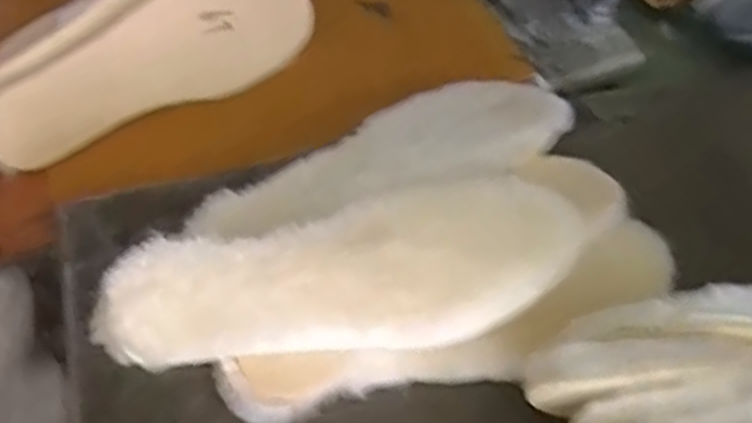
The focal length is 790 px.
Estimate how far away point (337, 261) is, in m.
0.47
